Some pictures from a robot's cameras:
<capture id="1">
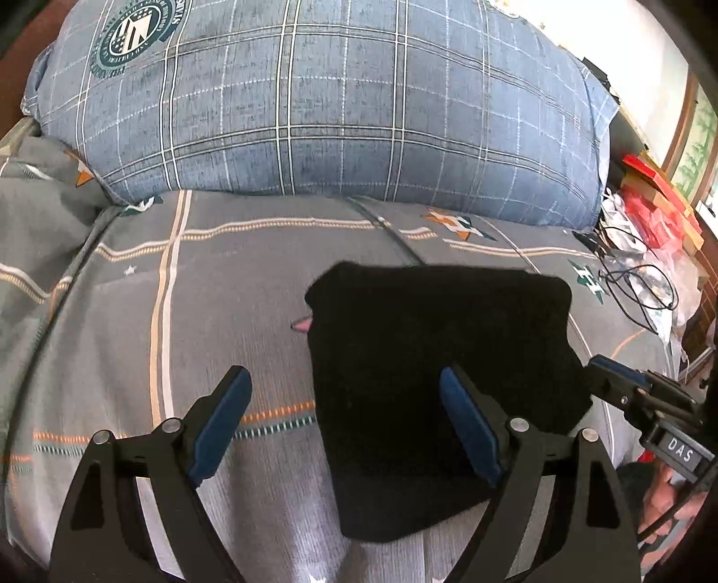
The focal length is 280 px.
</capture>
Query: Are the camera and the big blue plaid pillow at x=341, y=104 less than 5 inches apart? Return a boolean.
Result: False
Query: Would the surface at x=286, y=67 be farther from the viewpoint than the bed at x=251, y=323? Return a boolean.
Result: True
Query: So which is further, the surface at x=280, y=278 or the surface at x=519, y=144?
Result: My answer is the surface at x=519, y=144.
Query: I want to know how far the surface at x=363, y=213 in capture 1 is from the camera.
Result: Depth: 12.9 inches.
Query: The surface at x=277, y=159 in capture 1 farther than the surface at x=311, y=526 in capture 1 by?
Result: The surface at x=277, y=159 in capture 1 sits 8.5 inches further back.
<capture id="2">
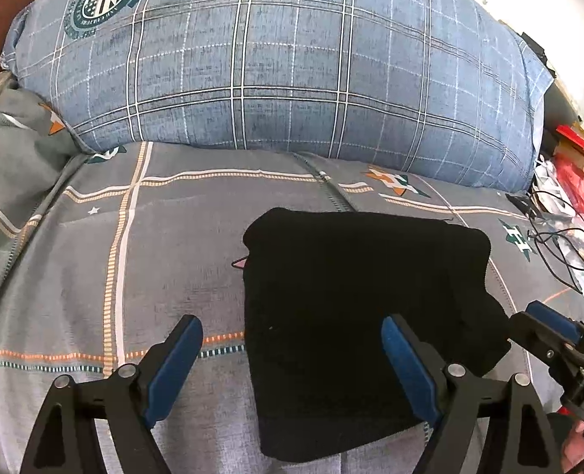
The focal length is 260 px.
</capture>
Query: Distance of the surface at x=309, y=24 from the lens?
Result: About 11.2 inches from the camera.
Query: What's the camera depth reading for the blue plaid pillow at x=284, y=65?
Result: About 12.3 inches from the camera.
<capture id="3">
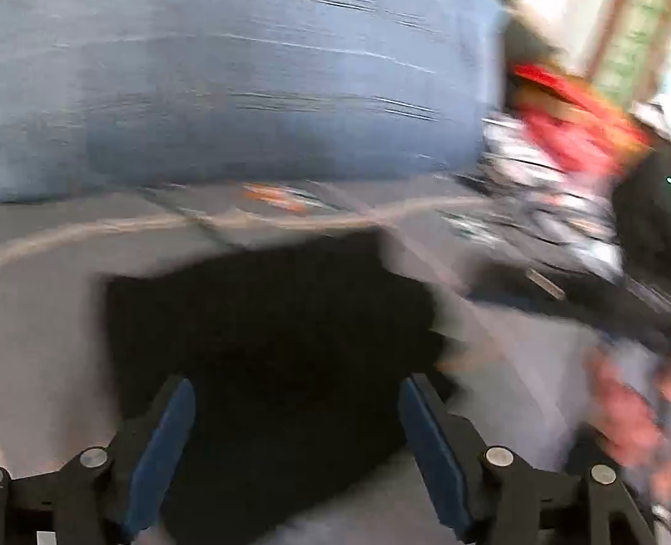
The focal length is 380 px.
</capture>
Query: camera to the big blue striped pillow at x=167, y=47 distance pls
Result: Depth: 12.8 inches.
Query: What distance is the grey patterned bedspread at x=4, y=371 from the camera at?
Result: 6.5 inches.
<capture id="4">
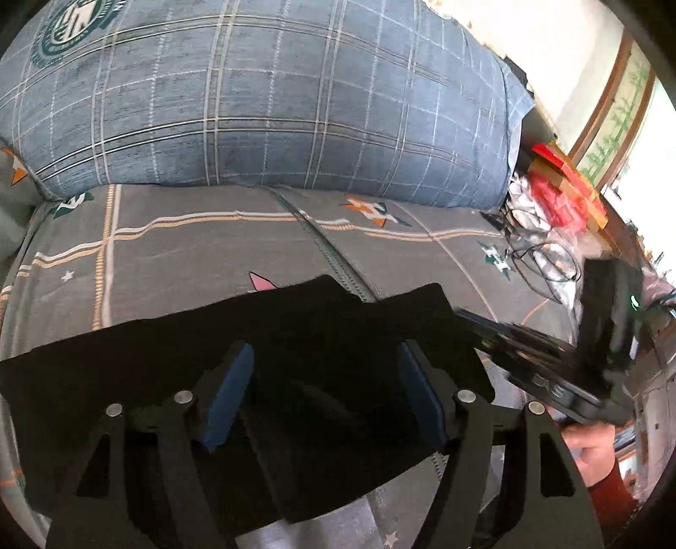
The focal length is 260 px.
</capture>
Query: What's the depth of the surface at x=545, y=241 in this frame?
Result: 20.9 inches from the camera.
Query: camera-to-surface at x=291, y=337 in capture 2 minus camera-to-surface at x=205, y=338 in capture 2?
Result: -1.3 inches.
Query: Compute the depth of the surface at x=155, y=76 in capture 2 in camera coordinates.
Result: I'd estimate 10.9 inches.
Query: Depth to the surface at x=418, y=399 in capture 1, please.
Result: 5.0 inches from the camera.
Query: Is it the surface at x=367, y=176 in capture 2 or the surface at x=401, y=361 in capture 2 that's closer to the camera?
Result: The surface at x=401, y=361 in capture 2 is nearer the lens.
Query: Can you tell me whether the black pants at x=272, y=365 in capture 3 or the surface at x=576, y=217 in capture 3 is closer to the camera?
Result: The black pants at x=272, y=365 in capture 3, I think.
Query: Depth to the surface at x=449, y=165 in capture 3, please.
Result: 29.2 inches from the camera.
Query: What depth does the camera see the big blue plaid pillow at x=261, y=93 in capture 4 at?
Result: Close to 10.7 inches.
